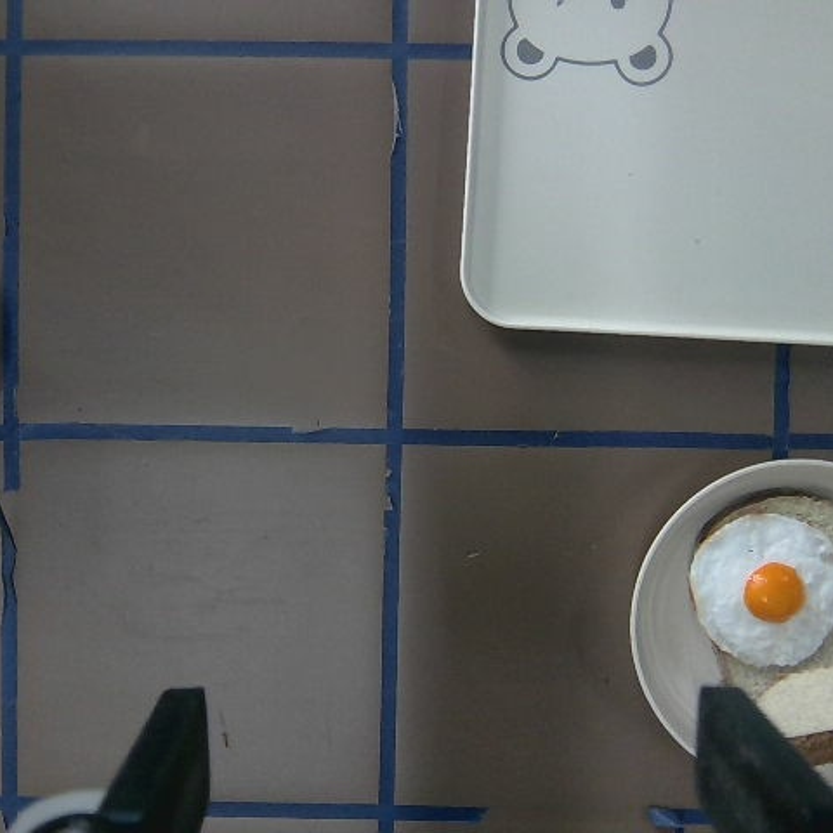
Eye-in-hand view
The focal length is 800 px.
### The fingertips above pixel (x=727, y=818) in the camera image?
yes

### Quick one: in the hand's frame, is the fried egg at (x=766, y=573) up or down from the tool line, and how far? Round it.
3 inches down

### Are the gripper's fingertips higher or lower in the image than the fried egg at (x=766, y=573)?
lower

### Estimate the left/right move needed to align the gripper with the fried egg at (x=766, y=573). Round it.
8 inches right

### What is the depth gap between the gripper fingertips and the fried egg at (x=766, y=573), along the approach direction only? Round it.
12 inches

